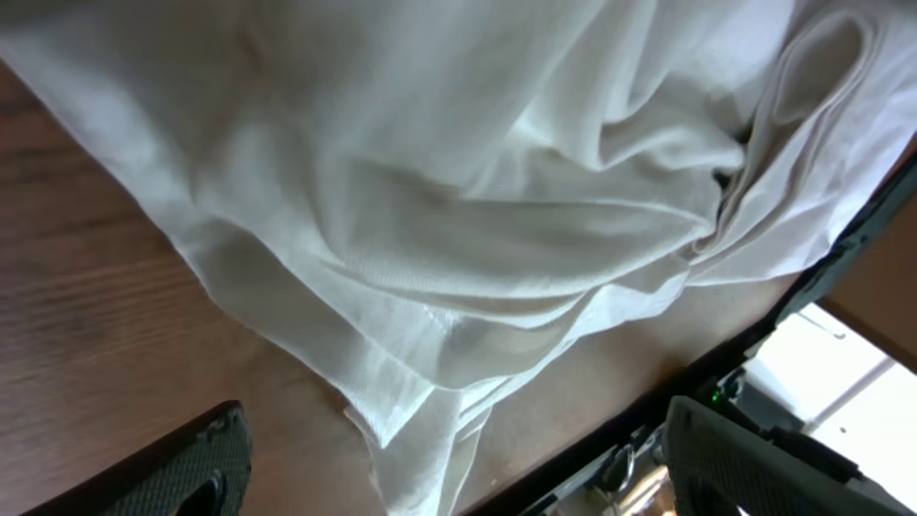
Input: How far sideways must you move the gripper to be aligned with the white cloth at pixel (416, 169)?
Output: Left: 6mm
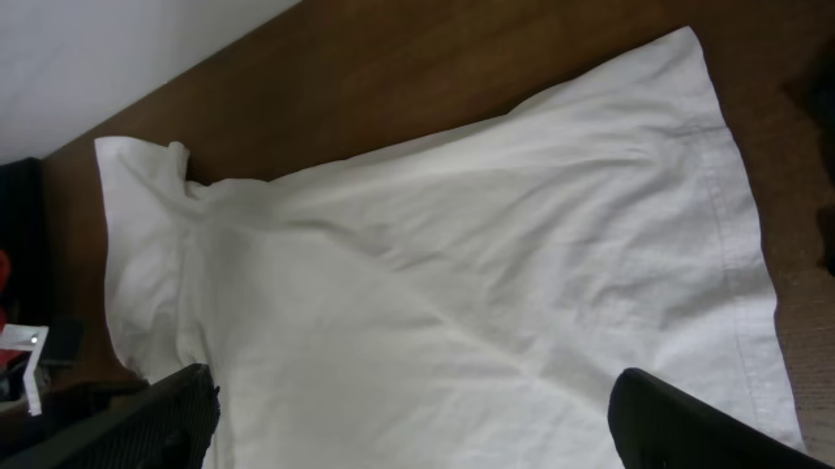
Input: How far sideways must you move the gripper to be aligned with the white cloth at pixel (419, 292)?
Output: Right: 3mm
